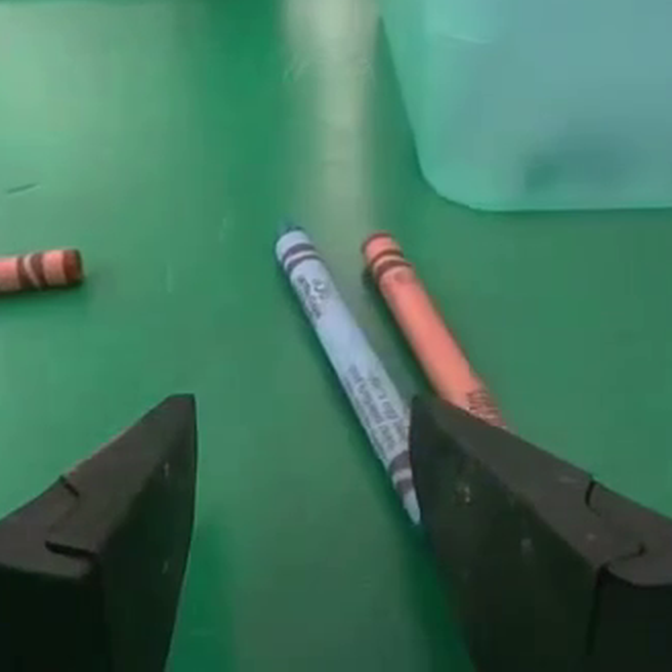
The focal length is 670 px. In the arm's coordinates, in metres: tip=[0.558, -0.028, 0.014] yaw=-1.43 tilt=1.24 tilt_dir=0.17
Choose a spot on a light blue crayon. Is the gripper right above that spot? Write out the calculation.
Light blue crayon: pixel (343, 353)
Spot straight below the gripper: (307, 473)
Gap right in the picture ≈ 0.009 m
Gap up in the picture ≈ 0.024 m
Picture right, in the arm's axes = (cos(yaw), sin(yaw)) = (cos(-1.43), sin(-1.43)) = (0.140, -0.990)
Picture up, in the arm's axes = (-sin(yaw), cos(yaw)) = (0.990, 0.140)
Move = gap right · picture right + gap up · picture up = 0.009 · (0.140, -0.990) + 0.024 · (0.990, 0.140) = (0.025, -0.006) m
Goal = tip + move = (0.558, -0.028) + (0.025, -0.006) = (0.583, -0.034) m
Length of the move = √(0.025² + (-0.006)²) = 0.026 m
Lined up (within 0.02 m)? 0.026 ≥ 0.02, so no
